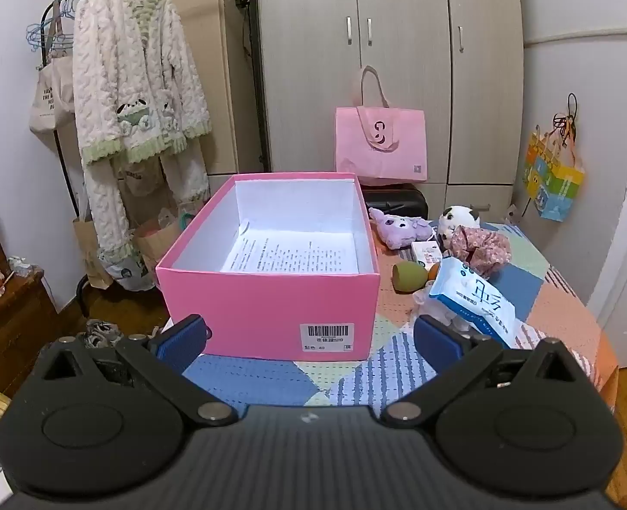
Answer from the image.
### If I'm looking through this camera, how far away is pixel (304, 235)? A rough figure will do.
That's 0.54 m.

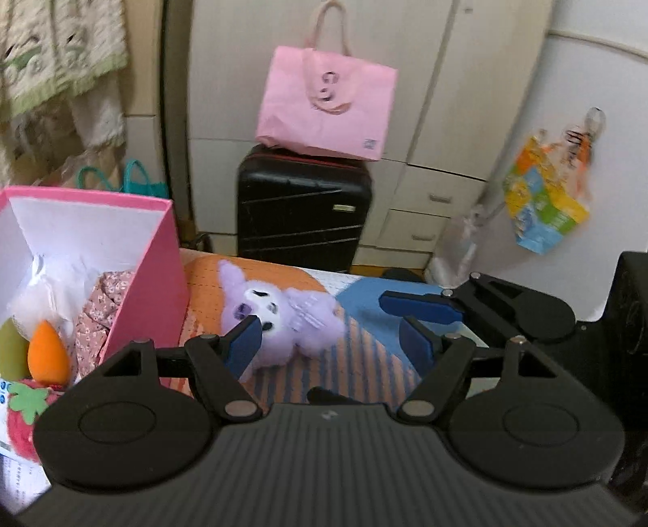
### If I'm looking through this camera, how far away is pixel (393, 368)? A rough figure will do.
That's 0.24 m.

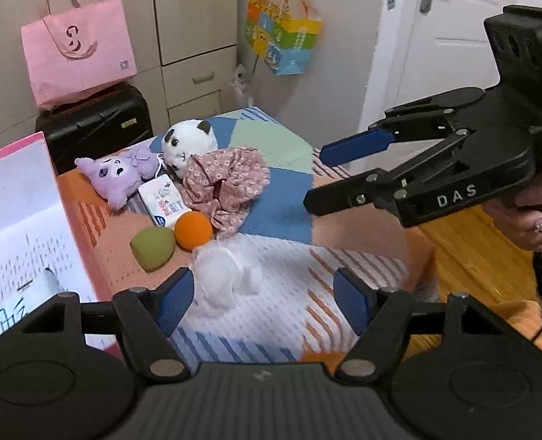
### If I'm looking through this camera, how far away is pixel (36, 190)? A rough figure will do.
That's 0.33 m.

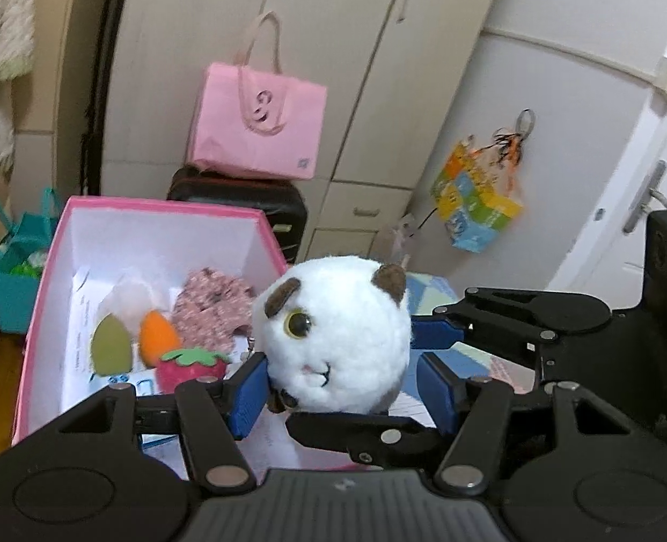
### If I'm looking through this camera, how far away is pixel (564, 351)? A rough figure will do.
That's 0.15 m.

